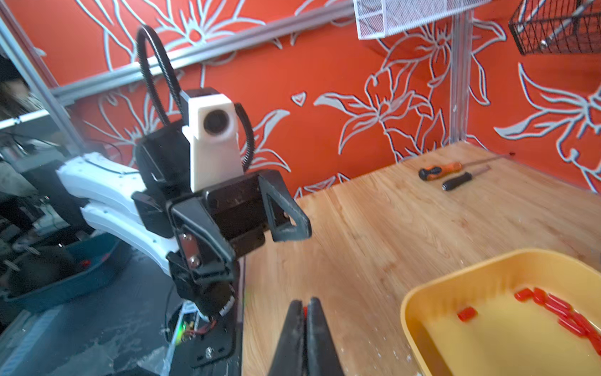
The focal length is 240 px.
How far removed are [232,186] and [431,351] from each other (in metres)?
0.335

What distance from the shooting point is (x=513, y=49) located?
0.554 m

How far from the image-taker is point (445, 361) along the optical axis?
31.6 centimetres

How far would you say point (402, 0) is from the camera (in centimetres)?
46.5

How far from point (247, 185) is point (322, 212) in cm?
44.7

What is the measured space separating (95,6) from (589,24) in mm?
902

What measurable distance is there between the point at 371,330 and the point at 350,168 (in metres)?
0.495

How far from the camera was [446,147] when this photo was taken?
2.447ft

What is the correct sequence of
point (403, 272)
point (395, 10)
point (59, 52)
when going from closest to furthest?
point (403, 272) → point (395, 10) → point (59, 52)

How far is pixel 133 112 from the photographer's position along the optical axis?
0.601 meters

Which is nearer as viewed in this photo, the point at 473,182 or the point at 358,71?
the point at 473,182

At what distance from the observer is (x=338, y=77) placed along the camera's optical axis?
0.655 meters

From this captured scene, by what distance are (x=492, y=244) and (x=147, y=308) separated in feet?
2.312

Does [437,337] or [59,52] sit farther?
[59,52]

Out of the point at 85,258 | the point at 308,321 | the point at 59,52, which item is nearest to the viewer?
the point at 308,321

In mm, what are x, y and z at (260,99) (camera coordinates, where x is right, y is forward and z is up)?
(-107, 641, 225)

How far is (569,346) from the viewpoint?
0.294m

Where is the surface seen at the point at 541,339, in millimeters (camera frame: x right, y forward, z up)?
(307, 306, -179)

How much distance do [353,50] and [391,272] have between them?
53.0 centimetres

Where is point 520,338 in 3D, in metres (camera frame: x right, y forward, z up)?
(0.286, 0.312, -0.181)

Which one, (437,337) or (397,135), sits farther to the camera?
(397,135)

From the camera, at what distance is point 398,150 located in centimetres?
79.1

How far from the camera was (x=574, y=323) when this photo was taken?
0.305 metres
